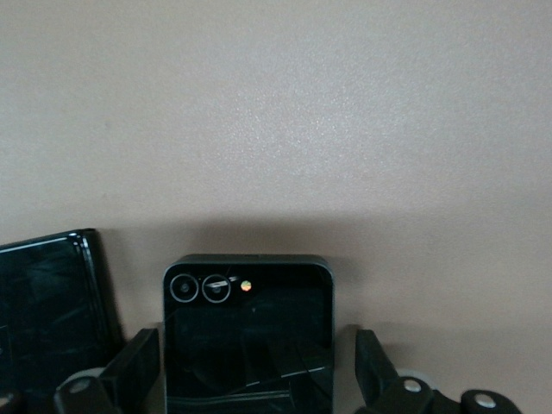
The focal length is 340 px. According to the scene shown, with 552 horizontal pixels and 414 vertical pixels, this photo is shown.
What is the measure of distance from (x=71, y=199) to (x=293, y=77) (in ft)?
0.371

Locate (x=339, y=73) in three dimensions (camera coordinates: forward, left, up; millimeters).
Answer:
(141, -26, 58)

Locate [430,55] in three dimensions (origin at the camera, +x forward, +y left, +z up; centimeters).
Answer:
(13.9, -6.4, 6.5)

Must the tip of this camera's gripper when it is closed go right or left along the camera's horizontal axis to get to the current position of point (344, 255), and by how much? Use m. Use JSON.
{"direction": "right", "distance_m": 0.039}

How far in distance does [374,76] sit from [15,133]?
6.30 inches

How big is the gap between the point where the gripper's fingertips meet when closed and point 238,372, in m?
0.029

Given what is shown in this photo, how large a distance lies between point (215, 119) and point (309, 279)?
7.9 cm

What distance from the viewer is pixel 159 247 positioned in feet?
0.494

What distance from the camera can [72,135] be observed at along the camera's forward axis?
147 mm

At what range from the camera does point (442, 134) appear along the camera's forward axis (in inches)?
5.58

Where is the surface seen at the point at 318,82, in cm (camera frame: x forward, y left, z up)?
(14.1, -1.7, 5.4)

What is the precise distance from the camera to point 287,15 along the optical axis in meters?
0.139

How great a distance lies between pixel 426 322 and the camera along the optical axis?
0.149 m

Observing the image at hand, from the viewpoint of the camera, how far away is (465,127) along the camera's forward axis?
0.463 feet

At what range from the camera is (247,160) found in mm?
146

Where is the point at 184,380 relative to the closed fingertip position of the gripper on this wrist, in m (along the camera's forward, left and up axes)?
(-0.028, 0.029, -0.008)

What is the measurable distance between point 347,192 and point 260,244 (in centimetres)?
4.4

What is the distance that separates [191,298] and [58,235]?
6.5cm

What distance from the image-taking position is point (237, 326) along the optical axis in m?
0.135

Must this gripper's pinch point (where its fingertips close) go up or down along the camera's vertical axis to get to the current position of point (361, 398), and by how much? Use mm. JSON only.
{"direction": "down", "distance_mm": 25}

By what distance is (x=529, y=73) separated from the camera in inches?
5.45

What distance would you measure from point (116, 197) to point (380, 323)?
132 mm
